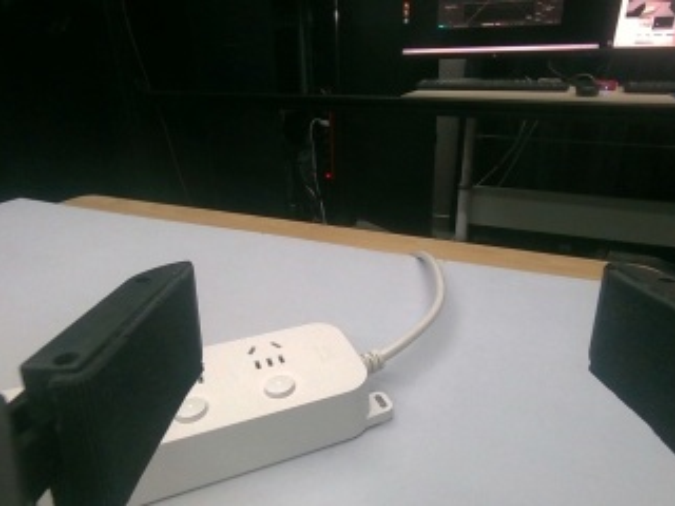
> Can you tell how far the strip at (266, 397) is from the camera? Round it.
9in.
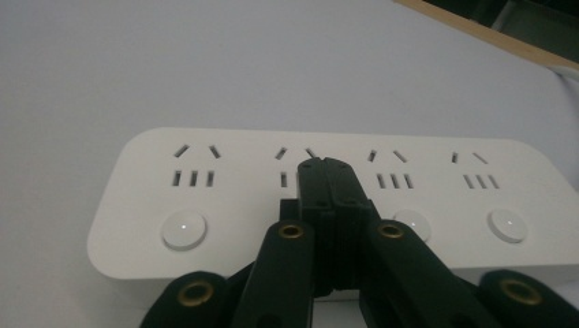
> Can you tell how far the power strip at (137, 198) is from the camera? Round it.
4in.
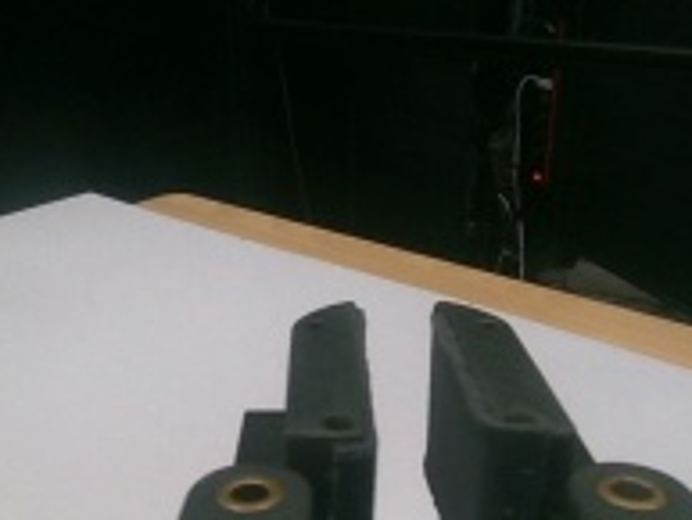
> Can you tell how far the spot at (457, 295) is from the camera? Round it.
21in.
